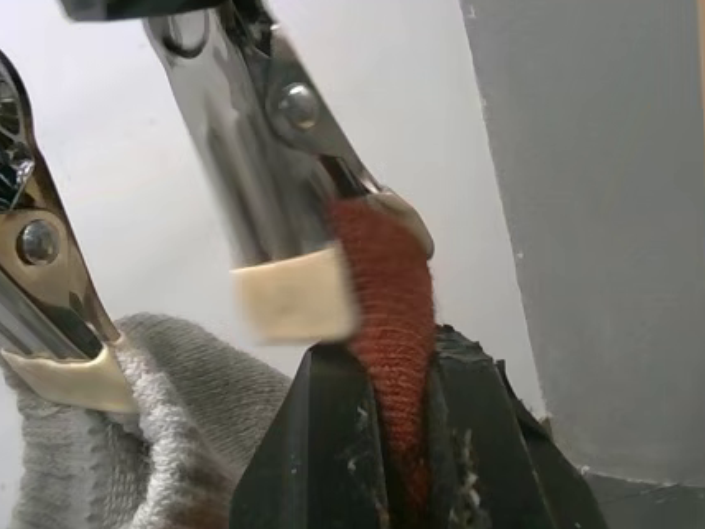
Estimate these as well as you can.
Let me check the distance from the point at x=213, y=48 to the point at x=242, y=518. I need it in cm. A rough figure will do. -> 6 centimeters
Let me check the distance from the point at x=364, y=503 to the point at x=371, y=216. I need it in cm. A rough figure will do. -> 4 centimeters
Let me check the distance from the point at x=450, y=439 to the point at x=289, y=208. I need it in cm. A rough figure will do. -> 4 centimeters
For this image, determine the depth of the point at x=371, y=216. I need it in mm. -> 86 millimeters
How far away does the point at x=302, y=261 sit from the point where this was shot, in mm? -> 86 millimeters
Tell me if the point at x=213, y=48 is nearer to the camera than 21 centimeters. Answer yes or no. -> yes
